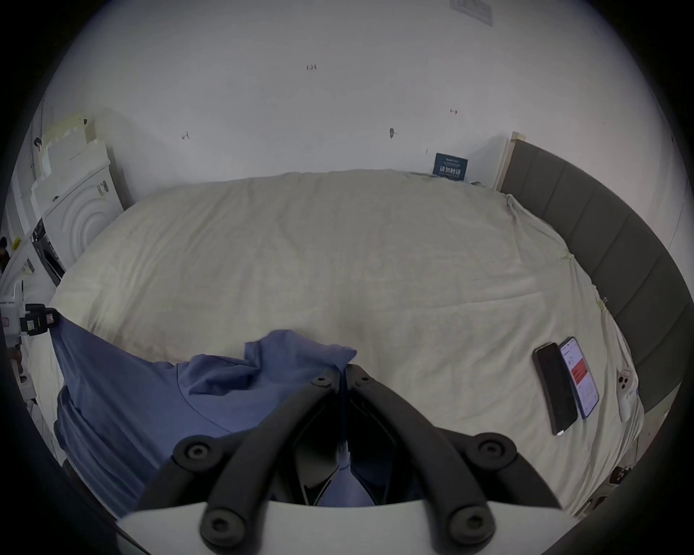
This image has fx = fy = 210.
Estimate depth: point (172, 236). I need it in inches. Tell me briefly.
Along the camera's viewing axis, point (172, 236) is 16.8 in out.
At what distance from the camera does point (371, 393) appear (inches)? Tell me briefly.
From where the picture was taken, point (371, 393) is about 2.9 in away.
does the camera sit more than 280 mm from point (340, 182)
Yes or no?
yes
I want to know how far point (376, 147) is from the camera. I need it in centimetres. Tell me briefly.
From the lens, point (376, 147) is about 77.5 cm away.
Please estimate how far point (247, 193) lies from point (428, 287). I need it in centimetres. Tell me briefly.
Point (247, 193) and point (428, 287) sit about 64.0 cm from each other.
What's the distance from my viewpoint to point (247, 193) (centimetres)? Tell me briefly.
The z-distance from the camera to point (247, 193) is 61.9 cm.
